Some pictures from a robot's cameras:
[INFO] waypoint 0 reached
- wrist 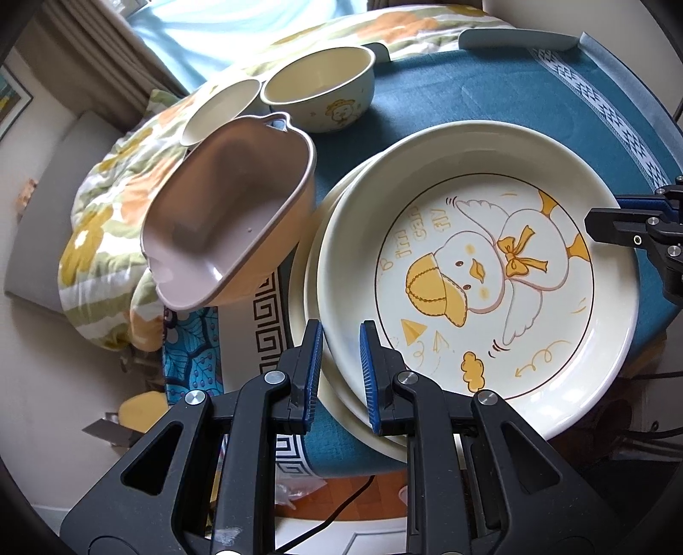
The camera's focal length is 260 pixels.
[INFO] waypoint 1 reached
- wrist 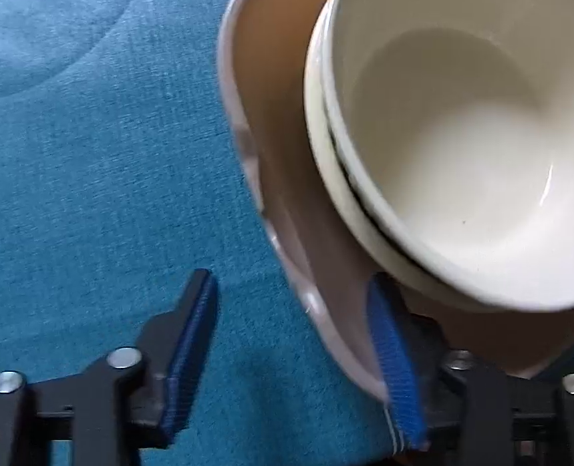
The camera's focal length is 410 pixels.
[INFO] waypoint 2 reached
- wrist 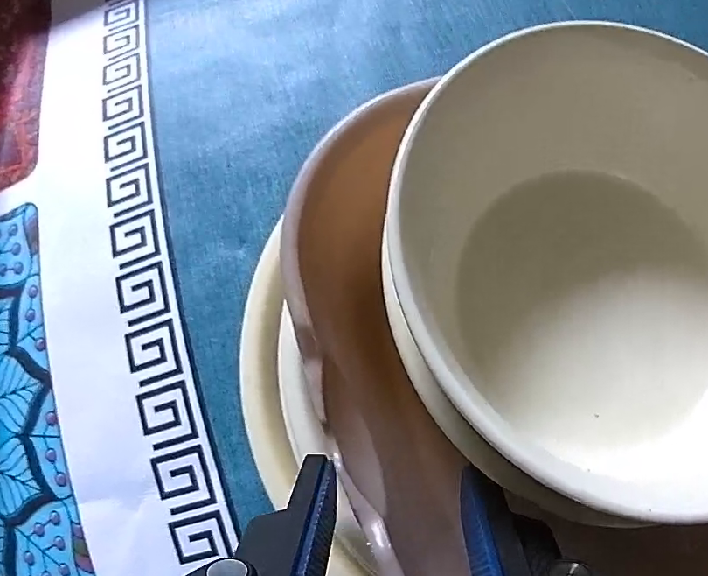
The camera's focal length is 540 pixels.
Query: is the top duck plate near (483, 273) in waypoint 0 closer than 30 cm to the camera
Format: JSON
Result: {"result": true}
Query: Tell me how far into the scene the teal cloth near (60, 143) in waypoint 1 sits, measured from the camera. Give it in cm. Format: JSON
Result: {"result_cm": 14.6}
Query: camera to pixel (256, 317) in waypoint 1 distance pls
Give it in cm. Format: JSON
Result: {"result_cm": 15.5}
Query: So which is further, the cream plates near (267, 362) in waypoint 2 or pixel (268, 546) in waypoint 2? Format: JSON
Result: {"result": "cream plates near (267, 362) in waypoint 2"}
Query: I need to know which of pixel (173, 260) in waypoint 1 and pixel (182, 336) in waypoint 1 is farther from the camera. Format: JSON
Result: {"result": "pixel (173, 260) in waypoint 1"}
